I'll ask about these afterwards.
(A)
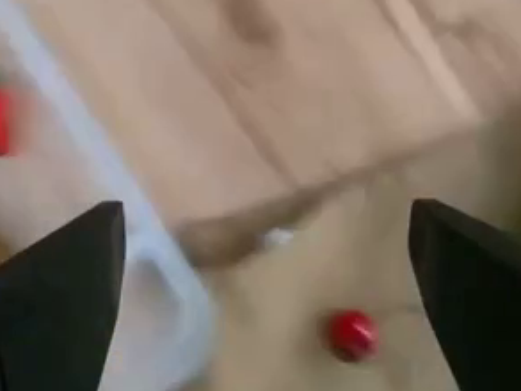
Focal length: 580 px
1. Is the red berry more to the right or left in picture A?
Right
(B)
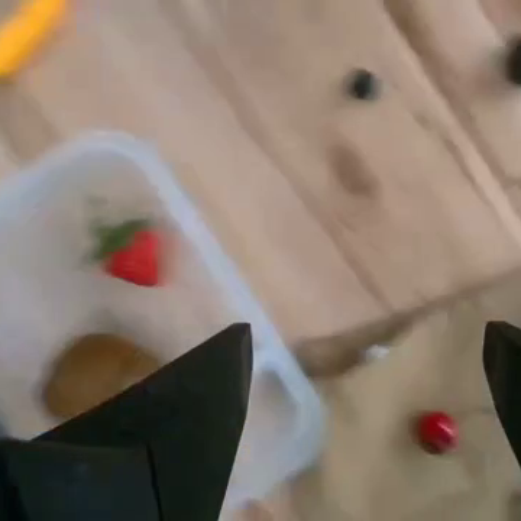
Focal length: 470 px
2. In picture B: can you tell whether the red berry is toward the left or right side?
Right
